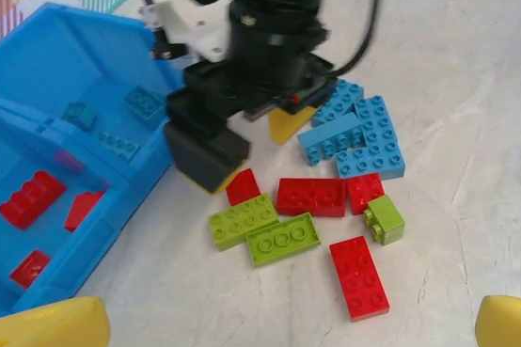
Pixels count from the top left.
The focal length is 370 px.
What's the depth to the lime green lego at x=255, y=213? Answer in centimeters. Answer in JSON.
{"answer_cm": 35.1}
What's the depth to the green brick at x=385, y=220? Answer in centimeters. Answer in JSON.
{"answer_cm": 31.1}
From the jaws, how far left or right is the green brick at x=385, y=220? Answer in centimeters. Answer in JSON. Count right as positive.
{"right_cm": 8.1}
